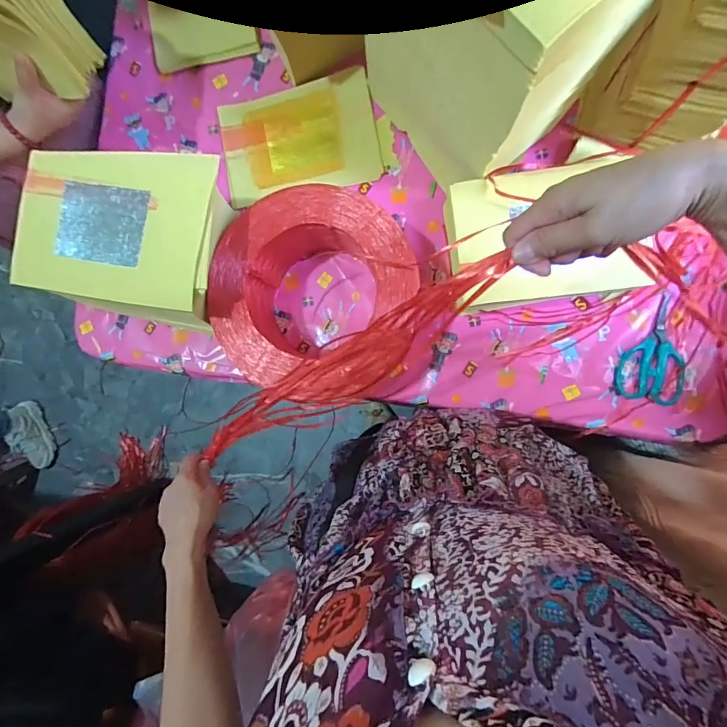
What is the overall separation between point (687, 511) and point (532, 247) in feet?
1.241

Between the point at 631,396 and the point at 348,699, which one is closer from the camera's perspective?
the point at 348,699

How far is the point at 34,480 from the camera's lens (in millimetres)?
1492

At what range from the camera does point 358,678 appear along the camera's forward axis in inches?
7.28

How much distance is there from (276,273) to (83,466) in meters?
1.310

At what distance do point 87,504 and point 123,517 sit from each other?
0.328 ft

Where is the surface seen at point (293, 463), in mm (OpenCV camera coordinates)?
(-233, 330, 1393)

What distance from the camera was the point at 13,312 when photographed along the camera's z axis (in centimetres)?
147.5

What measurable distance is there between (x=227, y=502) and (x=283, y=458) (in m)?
0.244

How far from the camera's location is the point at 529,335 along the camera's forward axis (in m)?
0.599

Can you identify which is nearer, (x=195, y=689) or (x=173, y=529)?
(x=195, y=689)

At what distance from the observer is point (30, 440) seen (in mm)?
1422

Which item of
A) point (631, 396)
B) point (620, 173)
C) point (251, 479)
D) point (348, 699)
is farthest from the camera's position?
point (251, 479)

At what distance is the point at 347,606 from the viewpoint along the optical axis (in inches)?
8.47

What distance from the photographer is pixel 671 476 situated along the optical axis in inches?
20.62

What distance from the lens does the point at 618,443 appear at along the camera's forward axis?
782 millimetres

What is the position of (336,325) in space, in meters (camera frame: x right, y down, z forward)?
(-0.041, -0.057, 0.633)

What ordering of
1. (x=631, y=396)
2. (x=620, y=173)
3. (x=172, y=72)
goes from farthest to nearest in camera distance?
(x=172, y=72), (x=631, y=396), (x=620, y=173)

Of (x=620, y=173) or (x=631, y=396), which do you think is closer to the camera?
(x=620, y=173)

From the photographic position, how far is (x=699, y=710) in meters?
0.146

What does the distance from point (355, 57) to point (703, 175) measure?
54.6 cm

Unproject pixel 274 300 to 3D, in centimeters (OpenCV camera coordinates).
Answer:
(-13.5, -9.6, 63.9)

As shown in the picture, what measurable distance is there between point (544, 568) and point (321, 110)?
0.663 metres
